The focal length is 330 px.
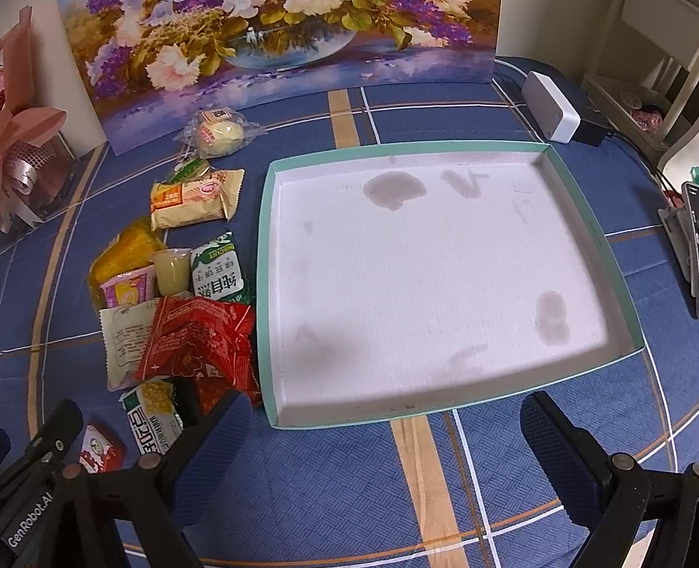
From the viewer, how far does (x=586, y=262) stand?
0.244 meters

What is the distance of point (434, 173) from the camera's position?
11.85 inches

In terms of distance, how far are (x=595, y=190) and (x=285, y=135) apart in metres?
0.371

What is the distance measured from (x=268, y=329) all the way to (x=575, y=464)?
7.85 inches

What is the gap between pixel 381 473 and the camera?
0.194 meters

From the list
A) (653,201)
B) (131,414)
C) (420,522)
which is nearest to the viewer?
(420,522)

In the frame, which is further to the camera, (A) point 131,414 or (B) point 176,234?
(B) point 176,234

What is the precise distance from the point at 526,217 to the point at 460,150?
3.67 inches

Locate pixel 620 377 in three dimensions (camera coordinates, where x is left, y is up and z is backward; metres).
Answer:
(-0.230, -0.079, -0.197)

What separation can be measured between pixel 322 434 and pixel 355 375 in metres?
0.049

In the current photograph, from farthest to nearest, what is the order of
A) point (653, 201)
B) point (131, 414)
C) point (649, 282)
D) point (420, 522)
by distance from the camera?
1. point (653, 201)
2. point (649, 282)
3. point (131, 414)
4. point (420, 522)

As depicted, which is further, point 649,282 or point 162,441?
point 649,282

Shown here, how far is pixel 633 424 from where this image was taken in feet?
0.579

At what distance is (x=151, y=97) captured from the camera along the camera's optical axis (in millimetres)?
344

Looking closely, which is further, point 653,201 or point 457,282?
point 653,201

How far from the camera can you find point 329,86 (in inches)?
15.15

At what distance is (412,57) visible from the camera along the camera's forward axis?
0.356 meters

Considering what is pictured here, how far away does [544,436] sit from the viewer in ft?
0.253

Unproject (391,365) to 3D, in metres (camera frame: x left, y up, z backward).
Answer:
(-0.030, -0.058, -0.226)

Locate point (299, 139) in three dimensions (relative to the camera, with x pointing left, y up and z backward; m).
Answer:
(0.061, 0.166, -0.346)

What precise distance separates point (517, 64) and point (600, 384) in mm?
530

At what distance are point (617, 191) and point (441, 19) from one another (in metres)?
0.316

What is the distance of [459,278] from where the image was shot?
250mm
